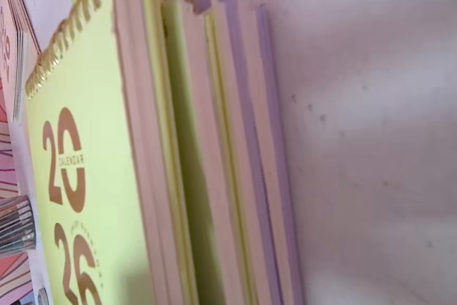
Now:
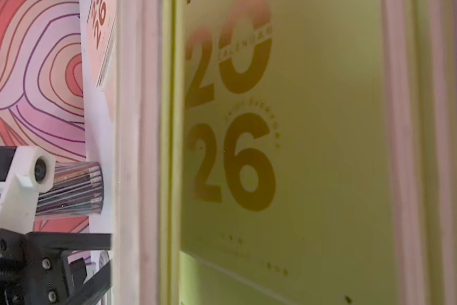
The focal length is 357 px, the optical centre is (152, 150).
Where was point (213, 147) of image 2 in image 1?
[68, 254]
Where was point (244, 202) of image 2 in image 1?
out of view
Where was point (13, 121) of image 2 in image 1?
out of view
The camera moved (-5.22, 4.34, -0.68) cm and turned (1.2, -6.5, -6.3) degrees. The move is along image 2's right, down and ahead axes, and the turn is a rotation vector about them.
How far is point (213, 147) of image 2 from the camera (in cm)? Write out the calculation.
Same point in image 1: (68, 254)
Lens distortion: small, but non-square pixels can throw off triangulation
Estimated depth ≈ 16.7 cm
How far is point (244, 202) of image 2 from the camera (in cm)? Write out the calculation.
Same point in image 1: out of view, so can't triangulate
Estimated depth ≈ 14.7 cm
